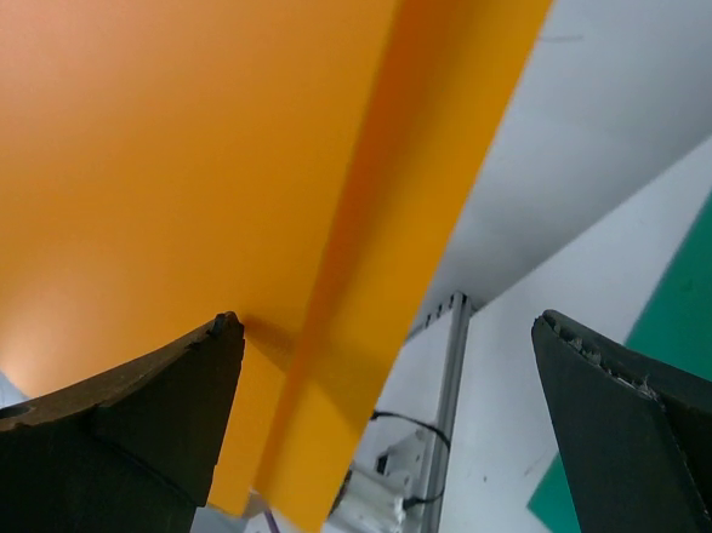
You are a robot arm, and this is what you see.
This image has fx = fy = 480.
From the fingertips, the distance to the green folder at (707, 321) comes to 0.27 m.
